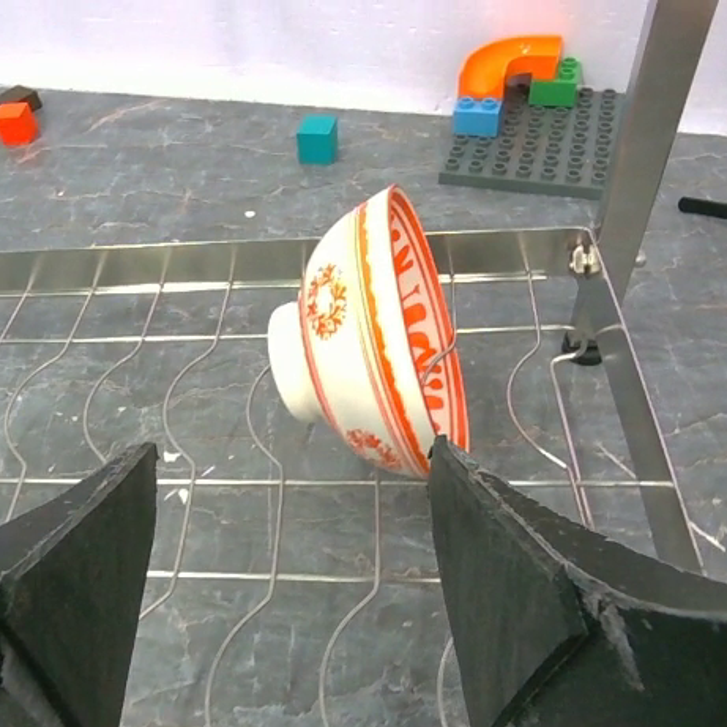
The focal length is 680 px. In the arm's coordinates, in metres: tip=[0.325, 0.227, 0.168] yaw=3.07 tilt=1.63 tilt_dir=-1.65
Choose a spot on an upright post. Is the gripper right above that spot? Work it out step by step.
Upright post: at (667, 95)
Going straight down, the gripper lands at: (340, 696)
Offset right in the image ≈ 0.140 m
Offset up in the image ≈ 0.162 m
Image right, in the arm's axes = (cos(yaw), sin(yaw)) = (cos(3.07), sin(3.07)) = (-0.997, 0.072)
Image up, in the arm's axes = (-sin(yaw), cos(yaw)) = (-0.072, -0.997)
Move = offset right · image right + offset up · image up = 0.140 · (-0.997, 0.072) + 0.162 · (-0.072, -0.997) = (-0.151, -0.151) m
Target = tip + move = (0.325, 0.227) + (-0.151, -0.151) = (0.174, 0.076) m
Distance to move = √((-0.151)² + (-0.151)²) = 0.214 m
Lined up (within 0.02 m)? 0.214 ≥ 0.02, so no
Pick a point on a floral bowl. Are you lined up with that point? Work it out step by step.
Floral bowl: at (368, 339)
Going straight down, the gripper lands at: (340, 696)
Offset right in the image ≈ 0.020 m
Offset up in the image ≈ 0.068 m
Image right, in the arm's axes = (cos(yaw), sin(yaw)) = (cos(3.07), sin(3.07)) = (-0.997, 0.072)
Image up, in the arm's axes = (-sin(yaw), cos(yaw)) = (-0.072, -0.997)
Move = offset right · image right + offset up · image up = 0.020 · (-0.997, 0.072) + 0.068 · (-0.072, -0.997) = (-0.025, -0.066) m
Target = tip + move = (0.325, 0.227) + (-0.025, -0.066) = (0.300, 0.161) m
Distance to move = √((-0.025)² + (-0.066)²) = 0.071 m
Lined up (within 0.02 m)? 0.071 ≥ 0.02, so no
